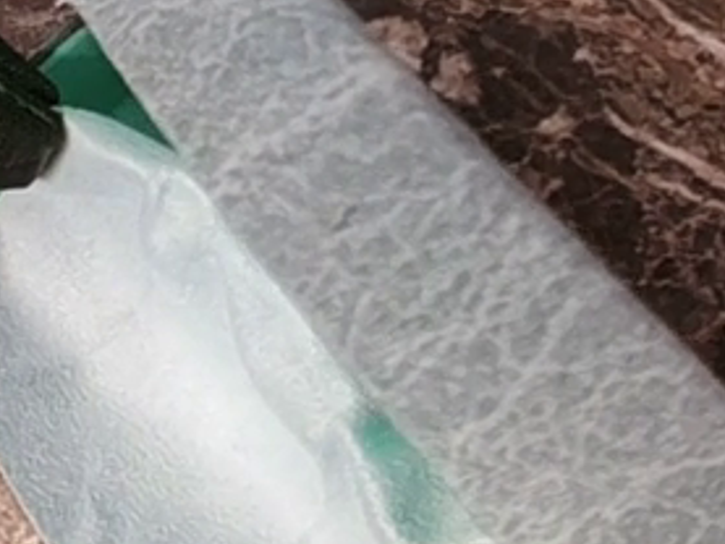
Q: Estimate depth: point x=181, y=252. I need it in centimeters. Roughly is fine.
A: About 14 cm
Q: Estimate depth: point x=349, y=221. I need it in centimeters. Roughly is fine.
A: About 6 cm
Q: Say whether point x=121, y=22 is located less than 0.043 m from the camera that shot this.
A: No
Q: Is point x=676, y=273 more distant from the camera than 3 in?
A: Yes
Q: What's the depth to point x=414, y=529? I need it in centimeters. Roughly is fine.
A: About 12 cm
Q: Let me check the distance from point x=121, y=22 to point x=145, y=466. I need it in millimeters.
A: About 93 mm
